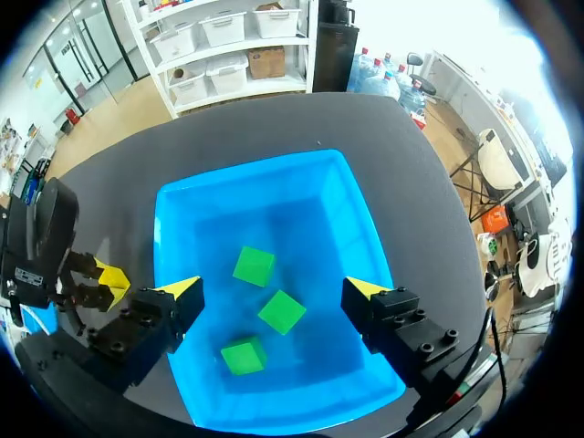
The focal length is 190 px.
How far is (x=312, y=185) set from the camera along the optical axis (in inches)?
7.60

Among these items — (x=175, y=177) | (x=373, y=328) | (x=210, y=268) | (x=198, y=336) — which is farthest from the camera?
(x=175, y=177)

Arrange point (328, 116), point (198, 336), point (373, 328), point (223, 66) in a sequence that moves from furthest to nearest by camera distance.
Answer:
point (223, 66) > point (328, 116) > point (198, 336) > point (373, 328)

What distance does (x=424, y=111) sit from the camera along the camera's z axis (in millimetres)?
992

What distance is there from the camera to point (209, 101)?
1.200m

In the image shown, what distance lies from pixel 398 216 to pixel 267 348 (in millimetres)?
212

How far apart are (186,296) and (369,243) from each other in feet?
0.416

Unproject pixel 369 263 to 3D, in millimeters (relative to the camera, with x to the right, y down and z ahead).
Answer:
(69, 39, 137)

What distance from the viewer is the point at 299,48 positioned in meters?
1.167

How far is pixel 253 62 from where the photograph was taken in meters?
1.095

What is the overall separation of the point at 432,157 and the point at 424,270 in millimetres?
201

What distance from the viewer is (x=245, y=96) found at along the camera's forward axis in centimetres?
129.2

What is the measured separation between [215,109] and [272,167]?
0.234 m

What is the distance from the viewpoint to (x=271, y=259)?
0.160 metres

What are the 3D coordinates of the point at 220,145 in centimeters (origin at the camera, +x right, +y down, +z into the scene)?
(-8.8, -9.8, 26.0)

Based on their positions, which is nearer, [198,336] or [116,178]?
[198,336]

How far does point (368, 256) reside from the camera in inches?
5.40

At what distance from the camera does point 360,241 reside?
0.472 feet

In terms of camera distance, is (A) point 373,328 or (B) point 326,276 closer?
(A) point 373,328

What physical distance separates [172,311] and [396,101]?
0.473 m

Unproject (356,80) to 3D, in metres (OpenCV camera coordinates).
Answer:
(0.582, -1.021, 1.147)

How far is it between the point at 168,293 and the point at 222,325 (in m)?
0.117

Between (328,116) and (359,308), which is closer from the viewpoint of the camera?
(359,308)
